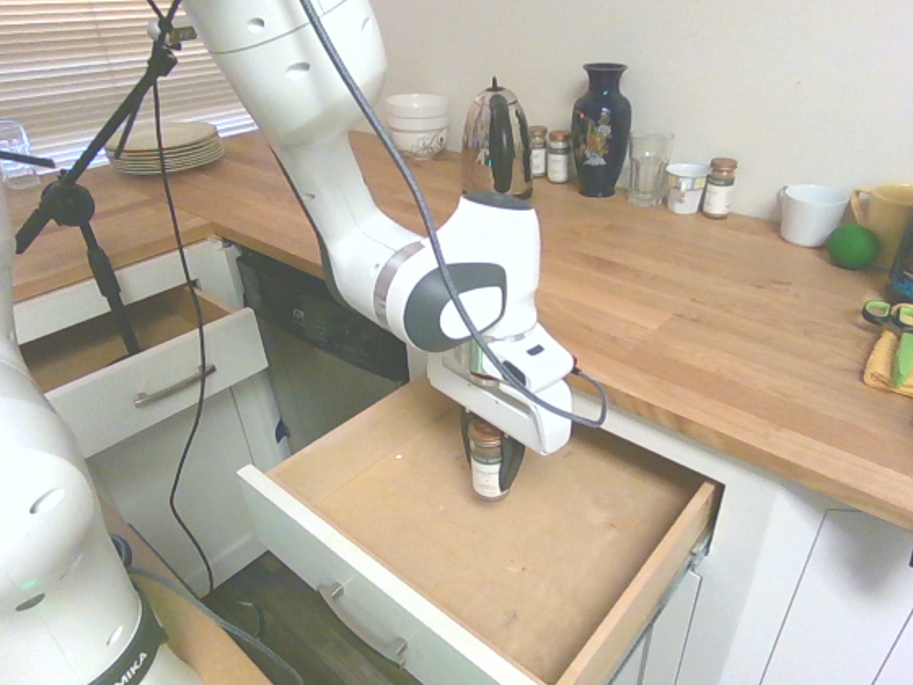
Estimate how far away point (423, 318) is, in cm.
54.6
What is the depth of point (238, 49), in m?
0.390
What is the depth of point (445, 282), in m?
0.543
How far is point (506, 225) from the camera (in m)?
0.583
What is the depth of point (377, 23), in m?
0.422
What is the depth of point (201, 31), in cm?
39.1
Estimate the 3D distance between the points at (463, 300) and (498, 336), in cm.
9.0
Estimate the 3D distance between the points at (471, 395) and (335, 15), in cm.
42.9
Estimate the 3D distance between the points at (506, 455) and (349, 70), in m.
0.451
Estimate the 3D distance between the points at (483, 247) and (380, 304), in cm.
10.6
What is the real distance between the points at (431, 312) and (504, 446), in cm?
23.8
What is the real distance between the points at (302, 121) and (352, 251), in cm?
19.1
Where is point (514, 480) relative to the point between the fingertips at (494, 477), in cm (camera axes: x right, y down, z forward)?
2.3, 0.0, -1.7
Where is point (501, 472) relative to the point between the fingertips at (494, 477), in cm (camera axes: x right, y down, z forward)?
0.7, -1.3, -3.4
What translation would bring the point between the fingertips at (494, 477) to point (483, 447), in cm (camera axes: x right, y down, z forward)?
-1.4, -3.7, -0.5
